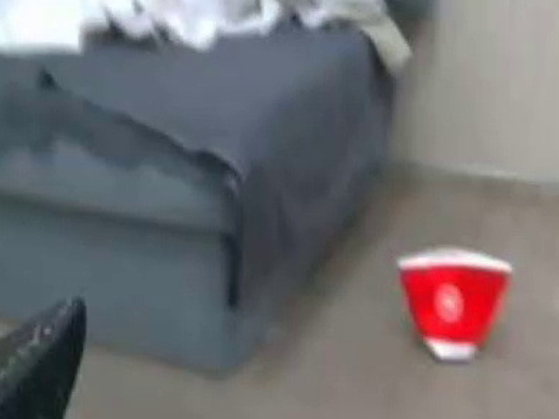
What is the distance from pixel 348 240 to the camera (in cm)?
127.8

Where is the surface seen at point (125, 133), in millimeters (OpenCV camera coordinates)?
(-186, -67, 875)

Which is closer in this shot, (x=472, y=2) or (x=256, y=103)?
(x=256, y=103)

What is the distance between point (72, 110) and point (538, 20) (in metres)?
0.93

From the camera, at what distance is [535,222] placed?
131.1 centimetres

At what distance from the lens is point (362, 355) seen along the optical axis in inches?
39.08

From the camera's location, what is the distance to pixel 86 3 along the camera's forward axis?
1.12 metres

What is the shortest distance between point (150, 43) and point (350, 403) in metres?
0.52

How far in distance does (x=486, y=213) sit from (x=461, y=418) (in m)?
0.54

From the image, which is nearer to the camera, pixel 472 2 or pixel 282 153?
pixel 282 153

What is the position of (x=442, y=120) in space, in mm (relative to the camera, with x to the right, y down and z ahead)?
(348, -138, 1513)

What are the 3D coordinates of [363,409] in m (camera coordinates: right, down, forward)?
(0.110, 0.194, 0.891)

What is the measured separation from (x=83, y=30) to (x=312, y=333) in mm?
483

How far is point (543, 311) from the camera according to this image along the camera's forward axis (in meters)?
1.07

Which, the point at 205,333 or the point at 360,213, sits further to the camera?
the point at 360,213

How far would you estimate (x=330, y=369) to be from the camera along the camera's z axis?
3.161ft

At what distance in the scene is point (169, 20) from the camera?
112.6 centimetres

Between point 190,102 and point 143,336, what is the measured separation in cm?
25.9

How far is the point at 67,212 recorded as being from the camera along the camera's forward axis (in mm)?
968

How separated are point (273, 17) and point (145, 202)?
1.376 ft

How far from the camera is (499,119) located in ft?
4.83
